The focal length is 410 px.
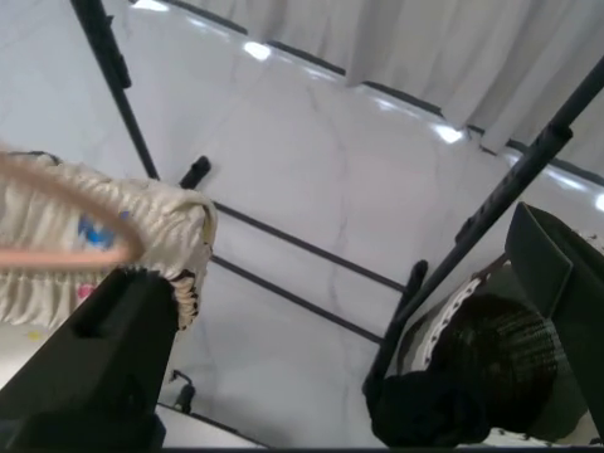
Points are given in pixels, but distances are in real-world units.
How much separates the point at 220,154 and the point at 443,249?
754 millimetres

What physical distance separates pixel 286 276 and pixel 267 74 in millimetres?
790

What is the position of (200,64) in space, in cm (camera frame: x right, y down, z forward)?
(-36.4, -58.6, 149.5)

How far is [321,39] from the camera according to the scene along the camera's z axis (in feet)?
4.81

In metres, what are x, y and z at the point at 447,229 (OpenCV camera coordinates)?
(0.453, 0.009, 1.245)

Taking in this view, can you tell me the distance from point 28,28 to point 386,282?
1.53 m

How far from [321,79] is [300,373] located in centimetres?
104.0

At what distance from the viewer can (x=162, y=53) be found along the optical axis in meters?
1.50

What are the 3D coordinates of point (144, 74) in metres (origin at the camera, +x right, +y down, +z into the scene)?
(-0.546, -0.527, 1.444)

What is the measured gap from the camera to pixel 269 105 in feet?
4.69

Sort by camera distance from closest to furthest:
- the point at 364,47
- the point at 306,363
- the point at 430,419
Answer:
the point at 430,419 < the point at 306,363 < the point at 364,47

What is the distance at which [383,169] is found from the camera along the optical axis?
4.392 feet

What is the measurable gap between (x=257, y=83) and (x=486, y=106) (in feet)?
2.63

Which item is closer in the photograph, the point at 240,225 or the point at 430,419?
the point at 430,419

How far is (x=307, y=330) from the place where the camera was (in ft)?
3.48

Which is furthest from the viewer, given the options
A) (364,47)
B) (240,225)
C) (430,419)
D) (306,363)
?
(364,47)

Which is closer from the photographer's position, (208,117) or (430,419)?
(430,419)

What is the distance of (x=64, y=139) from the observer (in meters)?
1.29

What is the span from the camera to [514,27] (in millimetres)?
1109

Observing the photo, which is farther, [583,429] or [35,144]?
[35,144]

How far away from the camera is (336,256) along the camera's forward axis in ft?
3.83

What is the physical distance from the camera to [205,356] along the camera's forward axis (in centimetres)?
101.0

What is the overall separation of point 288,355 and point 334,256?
0.30 meters
